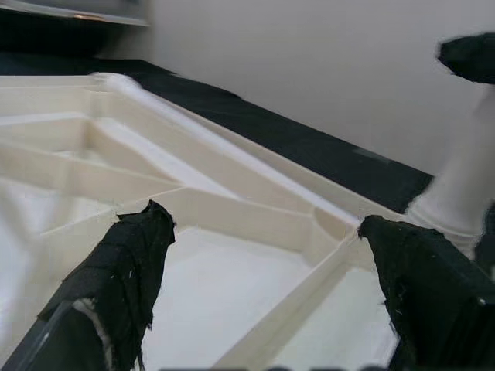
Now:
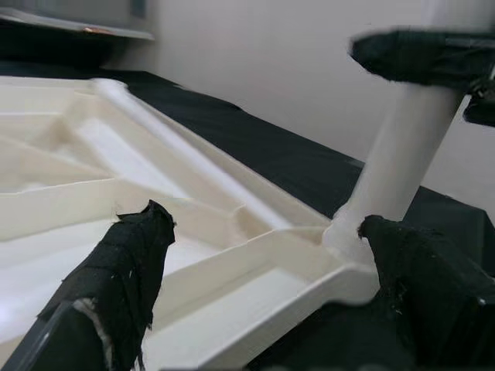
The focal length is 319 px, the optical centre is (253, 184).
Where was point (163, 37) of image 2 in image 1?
[158, 23]
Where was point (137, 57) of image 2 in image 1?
[131, 45]
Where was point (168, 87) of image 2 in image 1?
[167, 77]
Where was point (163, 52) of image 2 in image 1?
[159, 39]
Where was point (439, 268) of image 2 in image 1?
on the gripper
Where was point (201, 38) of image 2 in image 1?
[199, 24]
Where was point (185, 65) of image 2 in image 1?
[182, 52]
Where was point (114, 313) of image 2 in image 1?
on the gripper
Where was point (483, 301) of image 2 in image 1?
on the gripper
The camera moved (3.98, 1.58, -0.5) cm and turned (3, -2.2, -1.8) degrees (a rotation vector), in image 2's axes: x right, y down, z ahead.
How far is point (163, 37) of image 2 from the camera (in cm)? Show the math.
In image 1: (158, 23)
Lens distortion: small
With the camera's turn undone = (158, 23) rotated by (-3, 2.2, 1.8) degrees = (178, 42)
Disparity in x = 178 - 163 = 15 px
Pixels from centre = 178 - 253 = -75 px
Depth = (focal length * move right - pixels from centre * move ahead) / disparity = (319 * 3.98 - (-75) * (-0.5)) / 15 = (1269.62 - 37.5) / 15 = 1232.12 / 15 = 82.1 cm
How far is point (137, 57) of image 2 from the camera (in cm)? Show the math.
In image 1: (131, 45)
Lens distortion: small
With the camera's turn undone = (131, 45) rotated by (-3, 2.2, 1.8) degrees = (151, 63)
Disparity in x = 151 - 137 = 14 px
Pixels from centre = 151 - 253 = -102 px
Depth = (focal length * move right - pixels from centre * move ahead) / disparity = (319 * 3.98 - (-102) * (-0.5)) / 14 = (1269.62 - 51) / 14 = 1218.62 / 14 = 87.0 cm
